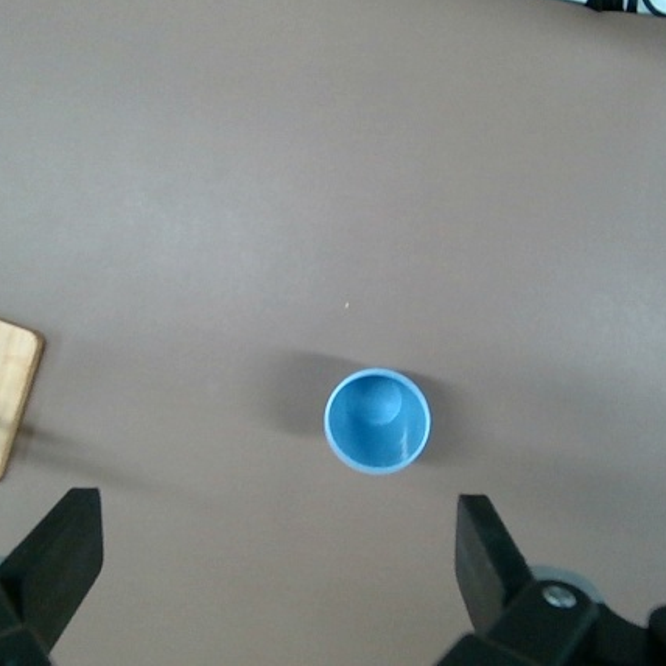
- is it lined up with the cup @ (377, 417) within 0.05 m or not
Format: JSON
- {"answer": false}
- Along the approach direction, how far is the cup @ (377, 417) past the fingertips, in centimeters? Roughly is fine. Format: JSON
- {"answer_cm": 38}
